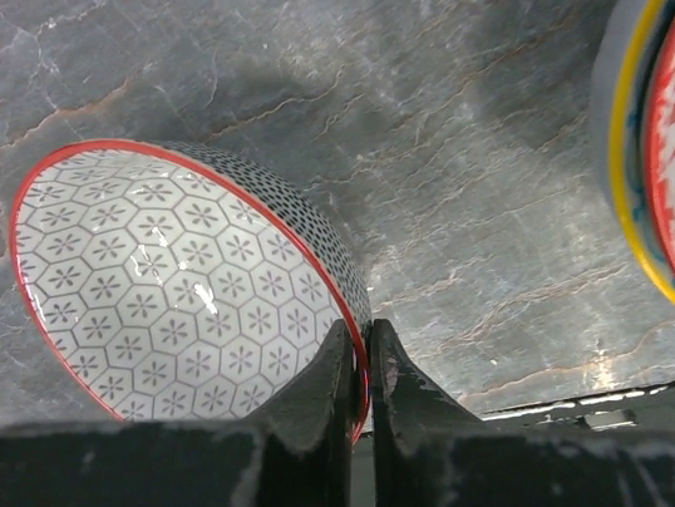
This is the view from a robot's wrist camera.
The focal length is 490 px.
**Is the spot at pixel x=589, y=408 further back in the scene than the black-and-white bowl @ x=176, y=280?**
Yes.

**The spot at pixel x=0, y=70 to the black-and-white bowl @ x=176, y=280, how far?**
My estimate is 0.104 m.

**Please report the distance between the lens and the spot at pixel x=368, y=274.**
I'd estimate 0.205 m.

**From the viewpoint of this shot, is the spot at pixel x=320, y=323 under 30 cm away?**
Yes.

